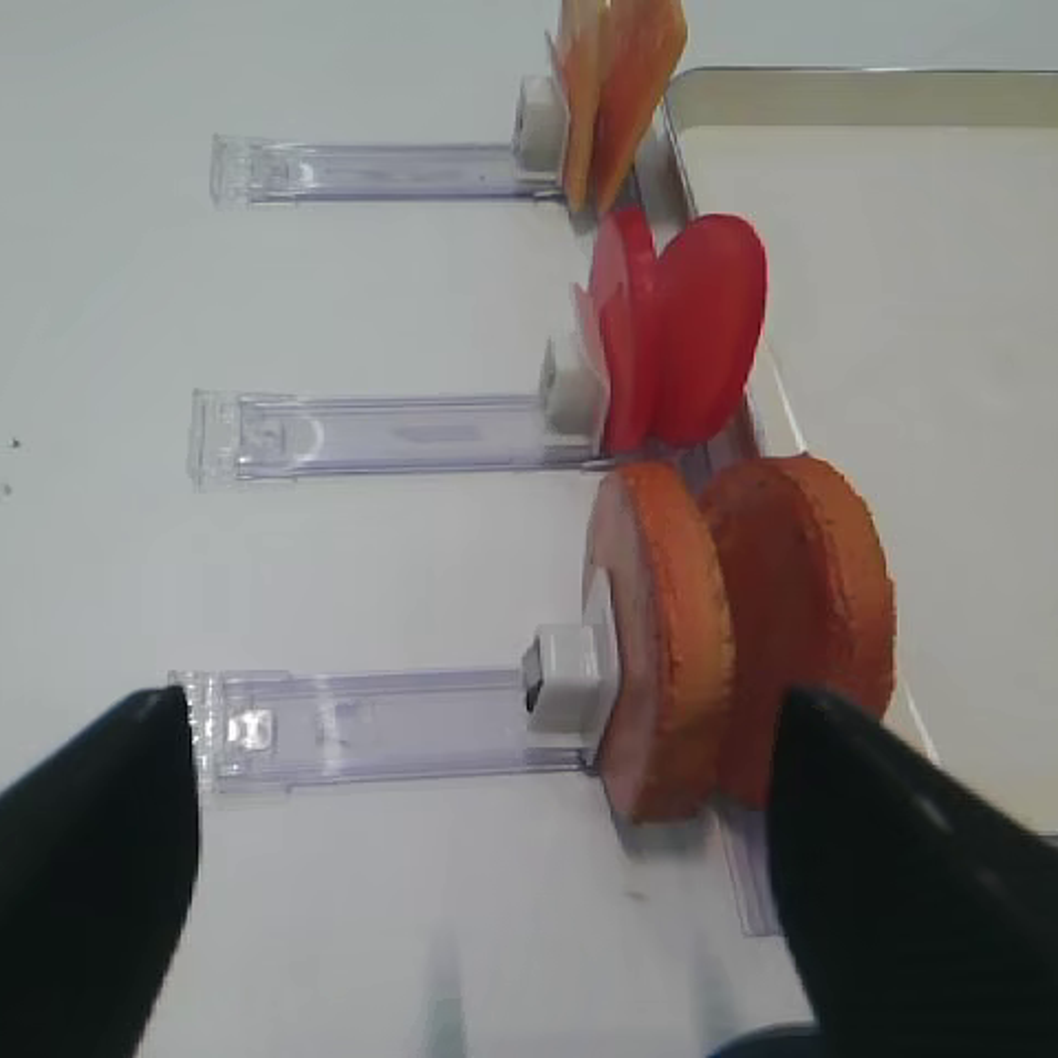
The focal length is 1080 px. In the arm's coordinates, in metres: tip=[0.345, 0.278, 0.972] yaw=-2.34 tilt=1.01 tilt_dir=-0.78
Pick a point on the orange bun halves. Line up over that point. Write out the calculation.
Orange bun halves: at (719, 631)
Going straight down, the gripper lands at: (461, 1049)
Offset right in the picture: about 0.058 m
Offset up in the picture: about 0.070 m
Picture right, in the arm's axes = (cos(yaw), sin(yaw)) = (cos(-2.34), sin(-2.34)) = (-0.696, -0.718)
Picture up, in the arm's axes = (-sin(yaw), cos(yaw)) = (0.718, -0.696)
Move = offset right * picture right + offset up * picture up = 0.058 * (-0.696, -0.718) + 0.070 * (0.718, -0.696) = (0.010, -0.090) m
Target = tip + move = (0.345, 0.278) + (0.010, -0.090) = (0.355, 0.188) m
Length of the move = sqrt(0.010^2 + (-0.090)^2) = 0.091 m
Already lined up (within 0.02 m)? 0.091 >= 0.02, so no
